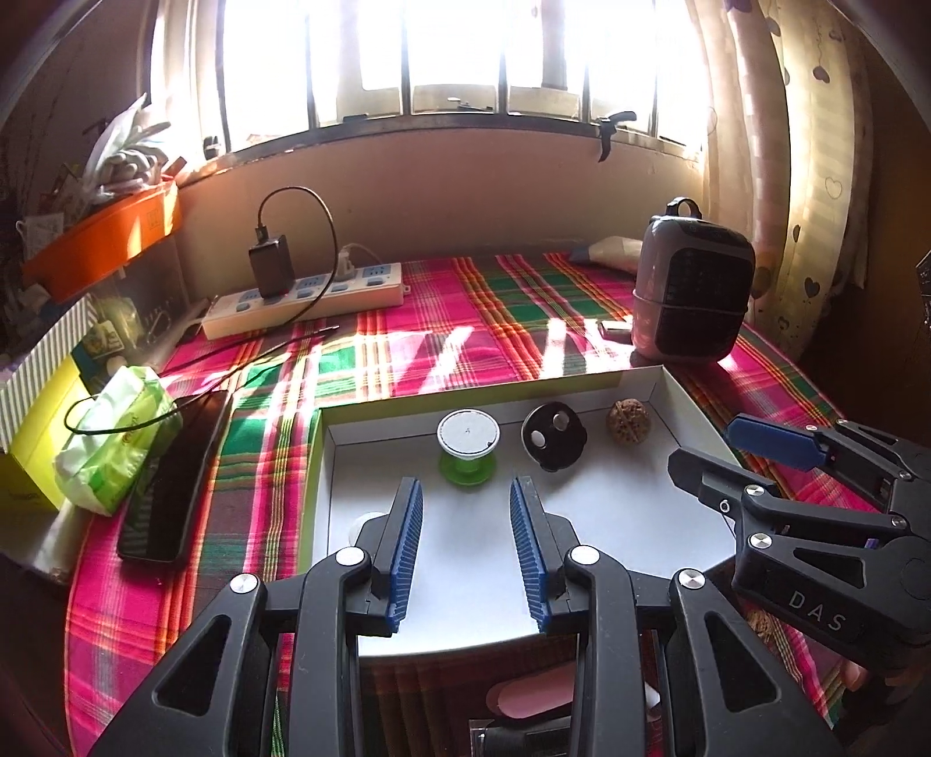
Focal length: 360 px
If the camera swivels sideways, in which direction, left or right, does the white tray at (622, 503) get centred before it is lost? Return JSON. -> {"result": "right"}
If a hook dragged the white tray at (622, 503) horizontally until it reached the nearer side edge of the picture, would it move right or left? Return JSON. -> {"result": "right"}
